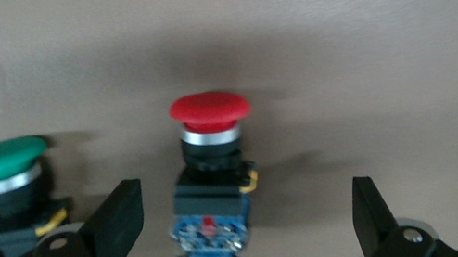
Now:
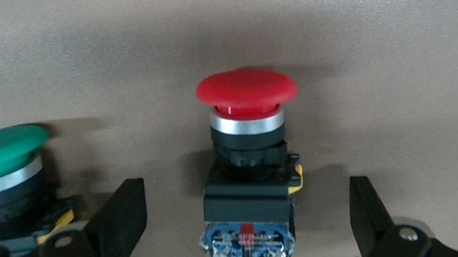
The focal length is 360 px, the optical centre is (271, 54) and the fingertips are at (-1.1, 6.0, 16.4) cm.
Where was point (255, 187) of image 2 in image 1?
[215, 187]
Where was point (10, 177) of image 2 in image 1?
[15, 180]
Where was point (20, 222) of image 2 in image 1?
[22, 217]
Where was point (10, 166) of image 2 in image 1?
[15, 170]
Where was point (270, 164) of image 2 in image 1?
[227, 169]
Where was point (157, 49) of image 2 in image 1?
[139, 74]
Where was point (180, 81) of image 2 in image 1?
[158, 100]
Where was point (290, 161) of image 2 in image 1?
[244, 167]
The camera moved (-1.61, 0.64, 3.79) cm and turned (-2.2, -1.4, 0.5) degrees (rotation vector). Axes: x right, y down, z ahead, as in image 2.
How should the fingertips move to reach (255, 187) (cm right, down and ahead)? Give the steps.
Same point in image 1: (215, 187)
Lens distortion: small
Without the rotation = (215, 187) rotated by (2.2, 1.4, -0.5) degrees = (226, 172)
Disparity in x = 226 - 255 = -29 px
Pixels from centre = 226 - 271 = -45 px
Depth = (focal length · move right - pixels from centre · move ahead) / disparity = (360 · (-1.61) - (-45) · 3.79) / (-29) = (-579.6 - (-170.55)) / (-29) = -409.05 / (-29) = 14.1 cm
Right of the camera = (x - centre x) · depth / focal length = (255 - 271) · 14.1 / 360 = -0.6 cm
Down from the camera = (y - centre y) · depth / focal length = (187 - 54) · 14.1 / 360 = 5.2 cm
From the fingertips = (right, down, depth) - fingertips = (-0.6, 5.2, 14.1) - (-1.1, 6.0, 16.4) = (0.5, -0.8, -2.3) cm
Between the fingers? yes
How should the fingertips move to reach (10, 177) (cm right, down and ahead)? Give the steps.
Same point in image 1: (15, 180)
Lens distortion: small
Without the rotation = (15, 180) rotated by (2.2, 1.4, -0.5) degrees = (32, 165)
Disparity in x = 32 - 10 = 22 px
Pixels from centre = 32 - 271 = -239 px
Depth = (focal length · move right - pixels from centre · move ahead) / disparity = (360 · (-1.61) - (-239) · 3.79) / 22 = (-579.6 - (-905.81)) / 22 = 326.21 / 22 = 14.8 cm
Right of the camera = (x - centre x) · depth / focal length = (10 - 271) · 14.8 / 360 = -10.7 cm
Down from the camera = (y - centre y) · depth / focal length = (177 - 54) · 14.8 / 360 = 5.1 cm
From the fingertips = (right, down, depth) - fingertips = (-10.7, 5.1, 14.8) - (-1.1, 6.0, 16.4) = (-9.6, -0.9, -1.6) cm
Between the fingers? no
